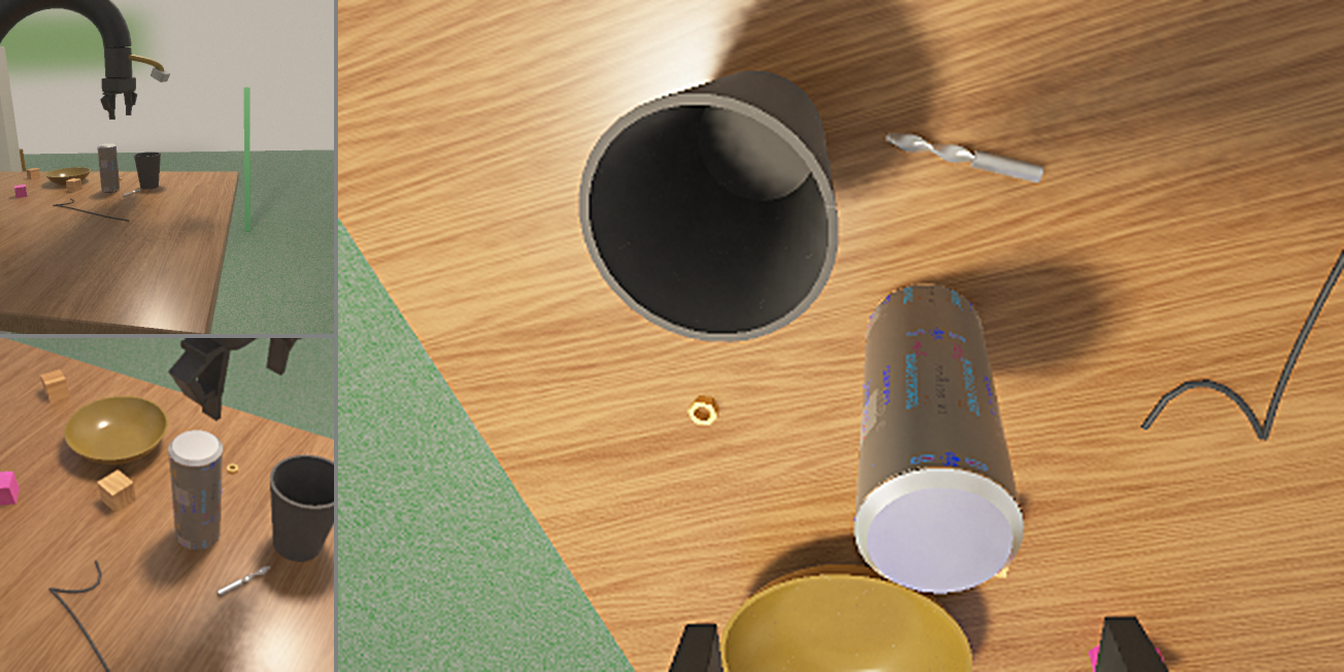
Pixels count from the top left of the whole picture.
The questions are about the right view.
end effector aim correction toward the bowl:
left by 10 millimetres, down by 256 millimetres
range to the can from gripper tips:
92 millimetres
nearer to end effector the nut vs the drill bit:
the drill bit
